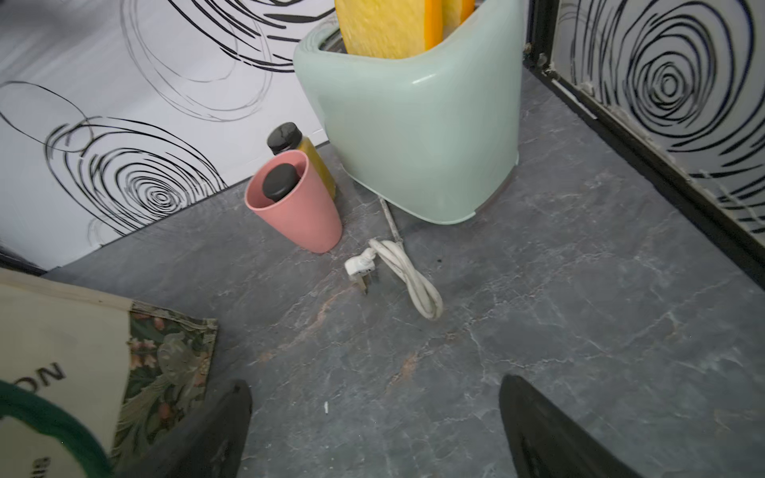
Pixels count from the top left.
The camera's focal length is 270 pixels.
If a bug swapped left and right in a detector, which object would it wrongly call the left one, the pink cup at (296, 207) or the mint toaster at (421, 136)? the mint toaster
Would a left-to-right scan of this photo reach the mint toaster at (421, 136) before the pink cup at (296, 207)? no
